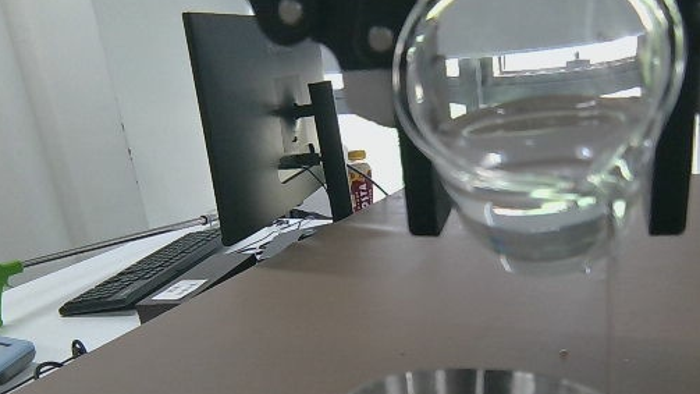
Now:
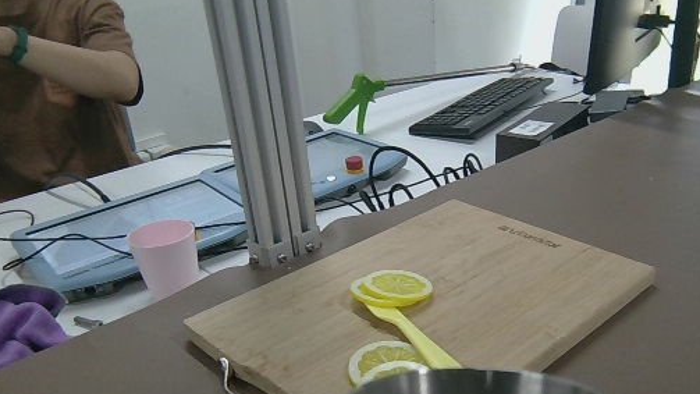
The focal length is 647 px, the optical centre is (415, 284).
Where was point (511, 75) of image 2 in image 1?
[201, 228]
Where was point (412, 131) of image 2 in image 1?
[63, 312]
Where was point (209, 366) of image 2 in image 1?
out of view
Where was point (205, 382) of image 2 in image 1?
out of view
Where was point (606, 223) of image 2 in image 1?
out of view
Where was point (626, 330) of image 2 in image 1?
out of view
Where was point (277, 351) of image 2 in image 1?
out of view
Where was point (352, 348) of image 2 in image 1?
out of view
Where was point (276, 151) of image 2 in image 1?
out of view
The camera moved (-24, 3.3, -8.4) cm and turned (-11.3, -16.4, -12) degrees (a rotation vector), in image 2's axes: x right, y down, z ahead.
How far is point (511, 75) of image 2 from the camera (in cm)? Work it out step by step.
Same point in image 1: (201, 228)
Lens distortion: small
Without the rotation = (201, 228) rotated by (11.3, 16.4, 12) degrees = (417, 77)
Shift in x = 417 - 511 = -94 px
Pixels from centre = 417 - 415 = 2 px
Depth = (focal length × move right - pixels from centre × move ahead) / shift = (647 × (-24) - 2 × (-8.4)) / (-94) = (-15528 - (-16.8)) / (-94) = -15511.2 / (-94) = 165.0 cm
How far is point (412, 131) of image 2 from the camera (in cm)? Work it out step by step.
Same point in image 1: (63, 312)
Lens distortion: small
Without the rotation = (63, 312) rotated by (11.3, 16.4, 12) degrees = (285, 138)
Shift in x = 285 - 412 = -127 px
Pixels from centre = 285 - 415 = -130 px
Depth = (focal length × move right - pixels from centre × move ahead) / shift = (647 × (-24) - (-130) × (-8.4)) / (-127) = (-15528 - 1092) / (-127) = -16620 / (-127) = 130.9 cm
